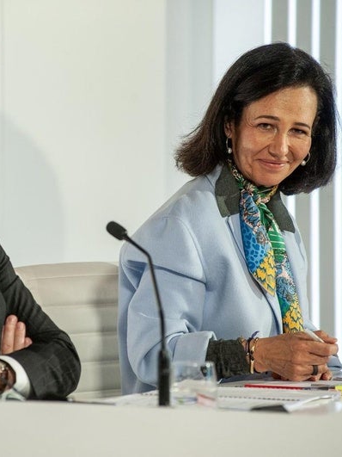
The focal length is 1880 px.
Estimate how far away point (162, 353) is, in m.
3.252
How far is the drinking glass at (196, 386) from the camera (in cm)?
342.0
